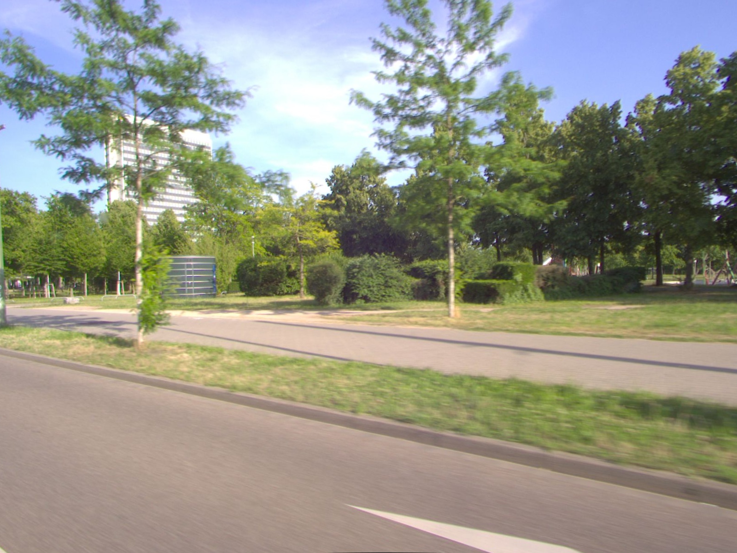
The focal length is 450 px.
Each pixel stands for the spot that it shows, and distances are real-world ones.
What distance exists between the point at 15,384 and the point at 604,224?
2613 cm

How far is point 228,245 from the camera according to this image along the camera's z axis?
4066cm

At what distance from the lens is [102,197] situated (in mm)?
10335

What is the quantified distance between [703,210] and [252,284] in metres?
26.4

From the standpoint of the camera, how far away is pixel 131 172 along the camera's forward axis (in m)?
9.52

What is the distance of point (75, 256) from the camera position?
1698 inches

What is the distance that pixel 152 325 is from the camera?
926 centimetres

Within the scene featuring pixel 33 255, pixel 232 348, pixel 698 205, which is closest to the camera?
pixel 232 348

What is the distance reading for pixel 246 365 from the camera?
7.39 m

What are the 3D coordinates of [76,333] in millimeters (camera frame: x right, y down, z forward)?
(-7432, 1413, 11743)

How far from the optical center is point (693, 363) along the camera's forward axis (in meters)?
6.46

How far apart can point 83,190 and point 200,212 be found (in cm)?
3539

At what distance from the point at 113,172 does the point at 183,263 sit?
64.8 ft

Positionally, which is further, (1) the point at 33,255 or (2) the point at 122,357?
(1) the point at 33,255

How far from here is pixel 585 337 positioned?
363 inches

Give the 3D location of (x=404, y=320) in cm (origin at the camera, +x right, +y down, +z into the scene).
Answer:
(103, 122, 1276)

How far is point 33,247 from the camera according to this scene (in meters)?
42.0

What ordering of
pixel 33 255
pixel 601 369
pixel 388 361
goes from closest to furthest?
pixel 601 369, pixel 388 361, pixel 33 255

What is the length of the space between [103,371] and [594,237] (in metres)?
24.7

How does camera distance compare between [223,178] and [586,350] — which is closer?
[586,350]

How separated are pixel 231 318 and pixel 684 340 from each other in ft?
41.0

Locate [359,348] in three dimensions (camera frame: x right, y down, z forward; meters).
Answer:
(-0.16, 1.34, 8.72)

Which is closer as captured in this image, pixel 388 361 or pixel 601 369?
pixel 601 369
